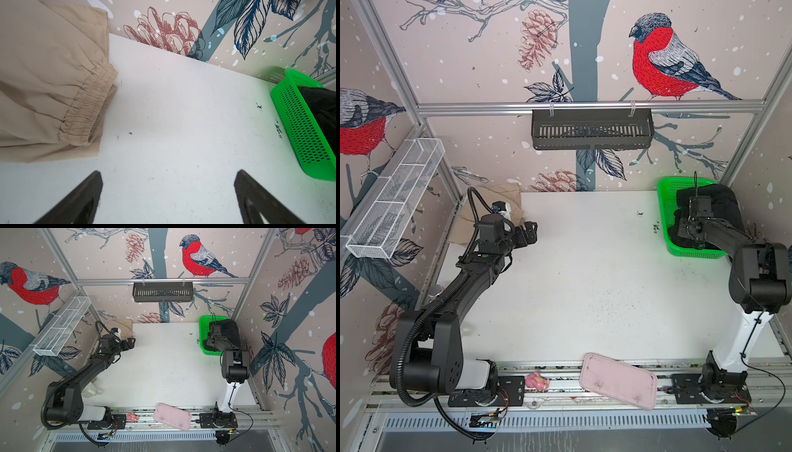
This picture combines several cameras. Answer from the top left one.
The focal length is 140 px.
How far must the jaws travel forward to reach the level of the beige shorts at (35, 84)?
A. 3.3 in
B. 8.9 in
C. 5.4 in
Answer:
C.
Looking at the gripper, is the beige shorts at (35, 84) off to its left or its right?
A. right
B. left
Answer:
B.
